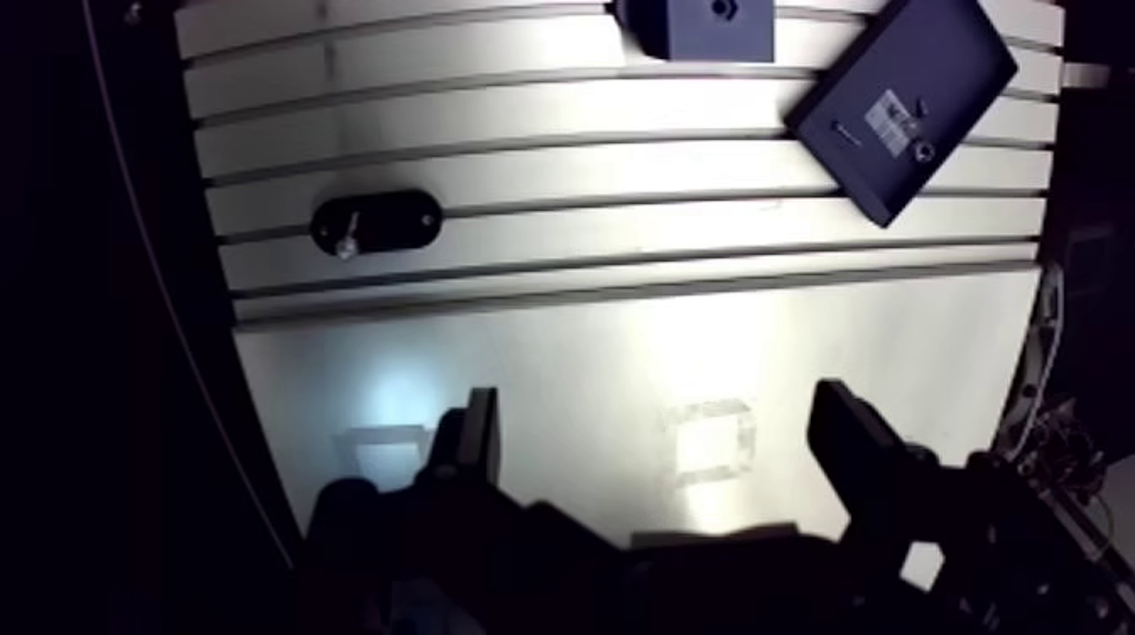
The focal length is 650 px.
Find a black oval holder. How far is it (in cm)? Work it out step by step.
Position in the image: (375, 222)
Opposite edges: (373, 192), (380, 253)
Size in pixels = √((380 − 373)² + (253 − 192)²) = 61 px
Actual size ≈ 4.7 cm
Depth = focal length × actual size ÷ size in pixels = 650 × 4.7 ÷ 61 = 50.1 cm
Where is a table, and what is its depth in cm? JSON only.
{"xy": [558, 345], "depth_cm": 53.8}
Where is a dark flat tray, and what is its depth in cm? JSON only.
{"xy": [955, 70], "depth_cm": 45.1}
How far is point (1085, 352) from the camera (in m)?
1.827
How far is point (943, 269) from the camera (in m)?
0.539
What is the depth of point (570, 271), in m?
0.524
